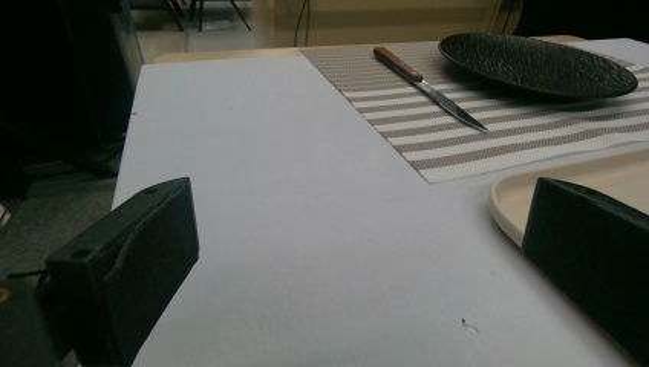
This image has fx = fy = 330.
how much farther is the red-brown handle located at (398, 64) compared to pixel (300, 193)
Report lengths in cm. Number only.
17.0
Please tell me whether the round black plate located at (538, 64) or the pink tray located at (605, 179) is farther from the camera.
round black plate
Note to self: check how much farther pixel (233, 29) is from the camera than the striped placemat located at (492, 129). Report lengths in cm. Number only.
256.2
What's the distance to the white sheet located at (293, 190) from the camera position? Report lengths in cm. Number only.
21.3
